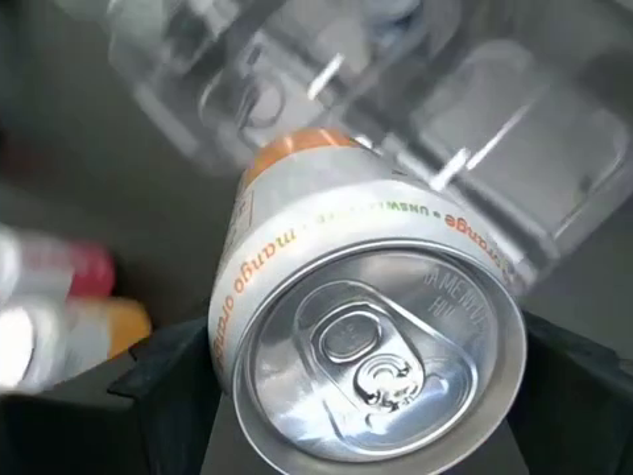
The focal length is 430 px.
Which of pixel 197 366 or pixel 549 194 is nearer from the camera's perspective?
pixel 197 366

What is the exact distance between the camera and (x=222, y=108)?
0.419 metres

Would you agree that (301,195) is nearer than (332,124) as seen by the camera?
Yes

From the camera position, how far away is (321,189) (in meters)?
0.098

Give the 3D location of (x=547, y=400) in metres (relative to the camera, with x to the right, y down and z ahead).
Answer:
(0.043, 0.030, 0.079)

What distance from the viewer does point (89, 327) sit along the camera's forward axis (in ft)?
1.051

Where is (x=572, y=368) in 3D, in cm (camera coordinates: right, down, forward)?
(4.4, 2.2, 7.2)

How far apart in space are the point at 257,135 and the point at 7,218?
0.303 metres

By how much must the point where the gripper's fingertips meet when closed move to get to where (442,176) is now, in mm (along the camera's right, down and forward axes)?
(92, -70, 242)

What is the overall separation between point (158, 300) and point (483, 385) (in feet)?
1.185

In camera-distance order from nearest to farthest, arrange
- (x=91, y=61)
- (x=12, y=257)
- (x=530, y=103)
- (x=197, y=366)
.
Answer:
(x=197, y=366) < (x=12, y=257) < (x=530, y=103) < (x=91, y=61)

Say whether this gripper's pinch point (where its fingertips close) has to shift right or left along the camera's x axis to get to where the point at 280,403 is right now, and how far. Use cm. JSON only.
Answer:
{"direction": "left", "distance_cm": 2.0}

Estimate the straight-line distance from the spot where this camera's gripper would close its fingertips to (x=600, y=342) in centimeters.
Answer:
27.9

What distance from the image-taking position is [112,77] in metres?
0.466

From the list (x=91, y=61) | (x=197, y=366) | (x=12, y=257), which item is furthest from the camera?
(x=91, y=61)

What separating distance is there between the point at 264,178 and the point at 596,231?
29.6cm

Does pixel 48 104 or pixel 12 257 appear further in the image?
pixel 48 104

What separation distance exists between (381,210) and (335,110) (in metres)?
0.317

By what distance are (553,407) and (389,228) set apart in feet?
0.146

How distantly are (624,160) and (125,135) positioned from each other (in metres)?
0.453

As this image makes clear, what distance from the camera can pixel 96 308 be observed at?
34.8 centimetres

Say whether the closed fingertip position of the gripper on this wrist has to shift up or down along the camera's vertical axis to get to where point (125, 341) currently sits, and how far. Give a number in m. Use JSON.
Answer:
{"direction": "down", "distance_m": 0.067}

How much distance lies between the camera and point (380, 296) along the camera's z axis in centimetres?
9.2

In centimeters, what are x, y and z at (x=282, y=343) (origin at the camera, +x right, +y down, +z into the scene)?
(-0.7, 2.3, 9.2)

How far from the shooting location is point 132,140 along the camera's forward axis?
17.47 inches

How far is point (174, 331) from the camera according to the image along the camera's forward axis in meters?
0.084

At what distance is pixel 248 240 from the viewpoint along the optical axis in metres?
0.094
